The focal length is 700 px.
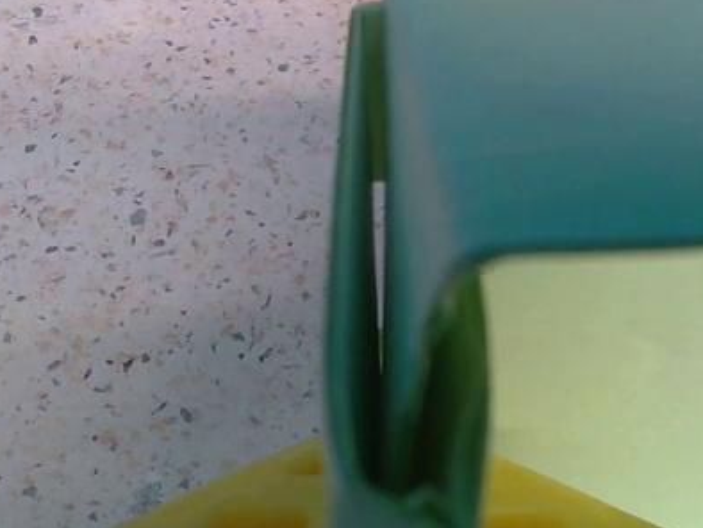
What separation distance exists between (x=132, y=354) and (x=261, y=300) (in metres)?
0.03

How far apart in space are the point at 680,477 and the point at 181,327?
0.11 meters

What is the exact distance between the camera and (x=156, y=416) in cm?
16.1

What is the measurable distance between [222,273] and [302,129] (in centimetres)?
4.9

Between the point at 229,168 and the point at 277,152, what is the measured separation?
1.4cm

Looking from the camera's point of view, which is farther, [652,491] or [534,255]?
[652,491]

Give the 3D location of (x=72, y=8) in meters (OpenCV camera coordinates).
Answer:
(-0.087, -0.080, 0.214)

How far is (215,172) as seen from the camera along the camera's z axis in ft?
0.62

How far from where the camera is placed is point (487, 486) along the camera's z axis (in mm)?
75

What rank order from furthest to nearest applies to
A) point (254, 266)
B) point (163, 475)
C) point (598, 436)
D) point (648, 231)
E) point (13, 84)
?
point (13, 84), point (254, 266), point (163, 475), point (598, 436), point (648, 231)

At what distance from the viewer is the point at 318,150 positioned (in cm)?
19.3

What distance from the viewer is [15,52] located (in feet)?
0.68

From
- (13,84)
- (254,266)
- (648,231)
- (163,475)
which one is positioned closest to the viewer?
(648,231)

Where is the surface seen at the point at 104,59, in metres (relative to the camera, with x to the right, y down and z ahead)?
(-0.074, -0.061, 0.206)

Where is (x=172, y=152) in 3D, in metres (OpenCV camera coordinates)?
(-0.049, -0.031, 0.192)

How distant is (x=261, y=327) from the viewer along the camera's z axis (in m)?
0.17

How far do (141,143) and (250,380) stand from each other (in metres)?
0.07

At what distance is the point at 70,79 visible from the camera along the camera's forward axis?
0.20 meters

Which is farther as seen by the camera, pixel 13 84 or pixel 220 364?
pixel 13 84

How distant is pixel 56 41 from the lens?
209mm

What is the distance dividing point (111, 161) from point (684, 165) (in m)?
0.16

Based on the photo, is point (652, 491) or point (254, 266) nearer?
point (652, 491)

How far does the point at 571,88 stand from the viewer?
0.08m
